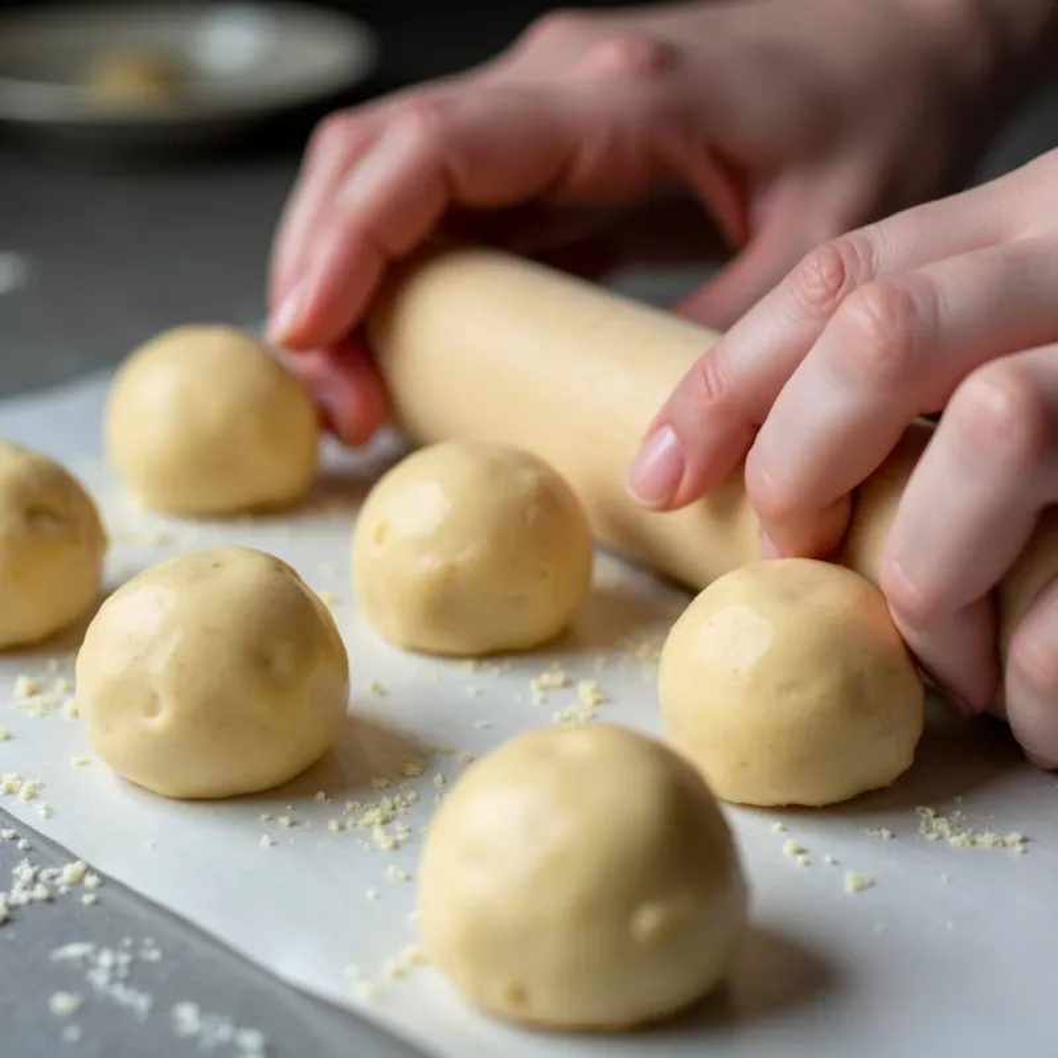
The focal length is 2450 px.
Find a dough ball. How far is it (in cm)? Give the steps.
Position in the image: (581, 882)
Opposite edges: (422, 866), (747, 901)
Span in the image = √((747 − 422)² + (901 − 866)²) = 327 px
Real span ≈ 4.1 cm
Distance from the camera = focal length × real span ÷ span in the image = 2450 × 4.1 ÷ 327 = 30.7 cm
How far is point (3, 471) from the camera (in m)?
0.395
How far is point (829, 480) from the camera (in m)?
0.359
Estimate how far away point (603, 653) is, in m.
0.397
